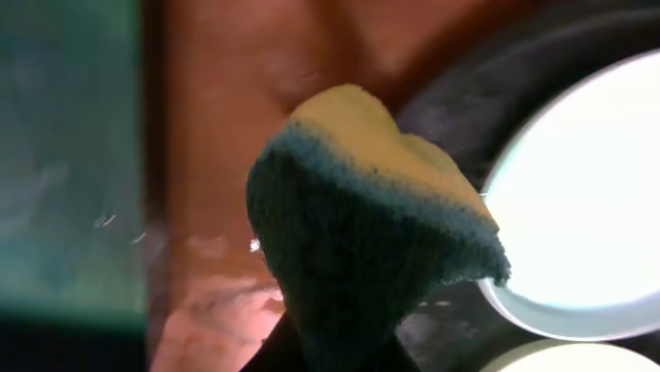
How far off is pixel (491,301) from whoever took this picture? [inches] 8.9
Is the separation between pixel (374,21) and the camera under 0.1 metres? No.
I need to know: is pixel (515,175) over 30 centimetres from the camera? No.
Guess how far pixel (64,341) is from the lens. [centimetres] 22.8
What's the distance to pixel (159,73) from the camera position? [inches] 6.8
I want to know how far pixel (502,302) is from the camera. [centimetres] 22.3
